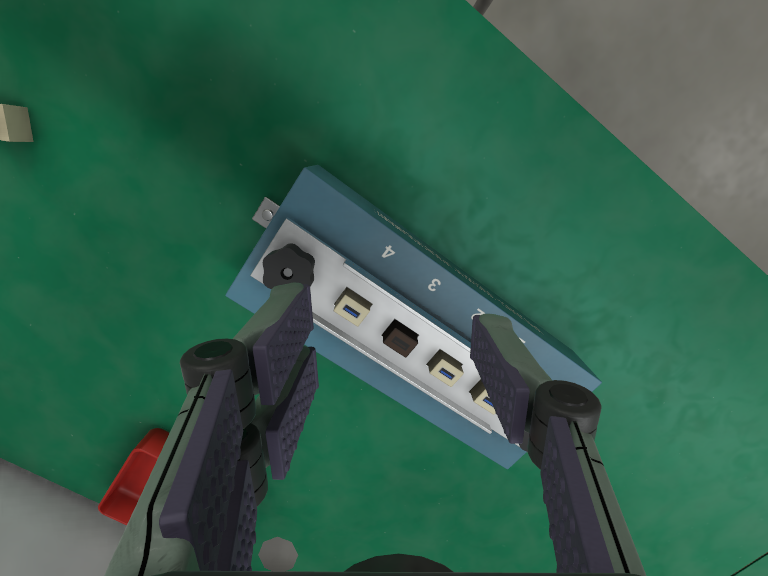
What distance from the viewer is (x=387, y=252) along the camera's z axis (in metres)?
0.285

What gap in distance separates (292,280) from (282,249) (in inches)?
0.87

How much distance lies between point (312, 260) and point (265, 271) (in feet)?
0.105

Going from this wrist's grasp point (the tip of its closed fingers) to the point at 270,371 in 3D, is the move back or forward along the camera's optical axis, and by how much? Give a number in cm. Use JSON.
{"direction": "back", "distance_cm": 3.3}

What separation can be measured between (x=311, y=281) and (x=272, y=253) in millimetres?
32

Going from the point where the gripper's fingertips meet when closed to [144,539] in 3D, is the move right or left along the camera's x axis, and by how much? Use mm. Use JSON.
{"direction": "left", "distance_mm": 35}

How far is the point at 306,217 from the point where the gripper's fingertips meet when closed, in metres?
0.175

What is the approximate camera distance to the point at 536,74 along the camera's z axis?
0.958 feet

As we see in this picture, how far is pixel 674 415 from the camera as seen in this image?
39.9 cm

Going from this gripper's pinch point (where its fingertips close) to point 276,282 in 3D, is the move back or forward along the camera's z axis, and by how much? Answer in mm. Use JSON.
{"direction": "forward", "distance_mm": 126}

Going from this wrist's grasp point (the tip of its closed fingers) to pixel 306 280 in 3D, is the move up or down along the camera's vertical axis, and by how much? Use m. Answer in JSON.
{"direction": "up", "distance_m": 0.030}

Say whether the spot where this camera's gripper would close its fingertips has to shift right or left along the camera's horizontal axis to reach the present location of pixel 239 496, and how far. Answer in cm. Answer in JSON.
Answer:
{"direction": "left", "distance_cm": 3.5}

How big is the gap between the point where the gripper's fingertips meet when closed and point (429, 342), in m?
0.168

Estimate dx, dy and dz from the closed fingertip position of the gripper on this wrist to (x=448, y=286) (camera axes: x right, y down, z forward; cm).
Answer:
(4.7, -2.6, 16.3)

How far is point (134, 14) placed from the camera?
0.281 meters

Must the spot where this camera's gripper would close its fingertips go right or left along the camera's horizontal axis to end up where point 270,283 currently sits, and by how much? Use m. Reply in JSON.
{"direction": "left", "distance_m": 0.080}

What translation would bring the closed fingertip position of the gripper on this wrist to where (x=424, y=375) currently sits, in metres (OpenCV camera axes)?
(0.030, 0.046, 0.174)

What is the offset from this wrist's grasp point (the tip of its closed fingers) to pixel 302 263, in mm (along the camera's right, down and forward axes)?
(-58, -41, 122)

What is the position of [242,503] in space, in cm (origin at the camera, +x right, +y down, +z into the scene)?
(-3.1, 4.8, 8.4)

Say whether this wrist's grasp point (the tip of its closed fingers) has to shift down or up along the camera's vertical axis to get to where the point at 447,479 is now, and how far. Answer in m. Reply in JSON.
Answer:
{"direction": "down", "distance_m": 0.195}
